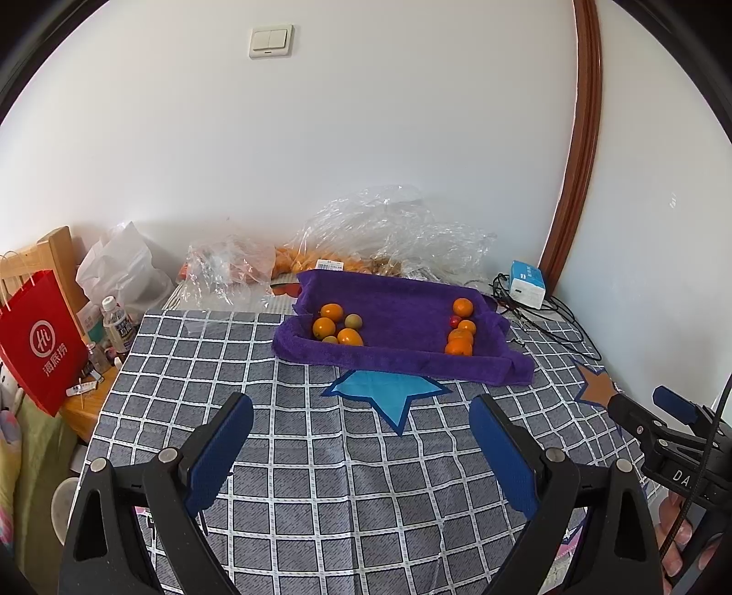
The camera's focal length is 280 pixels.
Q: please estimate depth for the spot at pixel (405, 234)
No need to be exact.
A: I'd say 23 in.
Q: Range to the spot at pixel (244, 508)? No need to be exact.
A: Around 8 in.
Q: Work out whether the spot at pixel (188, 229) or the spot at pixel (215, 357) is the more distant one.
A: It would be the spot at pixel (188, 229).
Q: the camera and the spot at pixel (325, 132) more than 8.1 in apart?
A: yes
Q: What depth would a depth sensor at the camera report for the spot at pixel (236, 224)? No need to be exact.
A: It's 23 in away.
